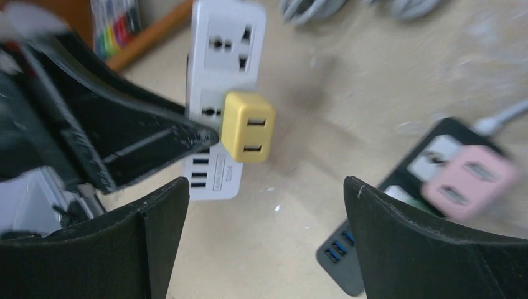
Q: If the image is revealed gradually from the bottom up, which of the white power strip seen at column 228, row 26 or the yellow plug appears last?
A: the white power strip
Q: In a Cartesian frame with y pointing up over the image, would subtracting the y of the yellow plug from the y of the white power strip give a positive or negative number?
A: positive
